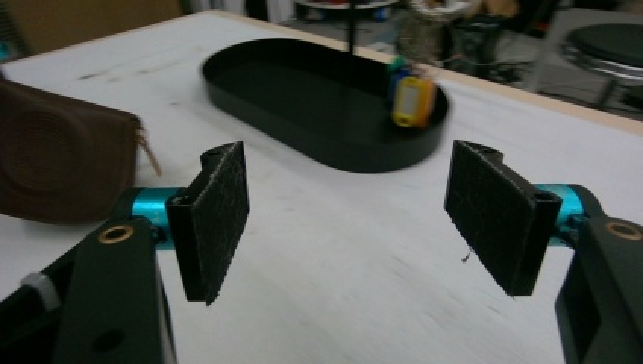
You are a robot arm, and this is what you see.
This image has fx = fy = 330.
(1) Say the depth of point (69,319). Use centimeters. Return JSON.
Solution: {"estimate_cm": 5.1}
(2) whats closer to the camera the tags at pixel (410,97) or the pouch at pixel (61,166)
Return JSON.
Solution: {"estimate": "pouch"}
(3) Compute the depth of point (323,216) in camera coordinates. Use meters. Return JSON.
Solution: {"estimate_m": 0.242}
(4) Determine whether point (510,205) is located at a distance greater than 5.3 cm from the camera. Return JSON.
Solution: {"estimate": true}
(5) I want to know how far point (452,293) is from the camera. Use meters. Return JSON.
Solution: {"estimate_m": 0.193}
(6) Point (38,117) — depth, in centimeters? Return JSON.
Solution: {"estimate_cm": 20.2}
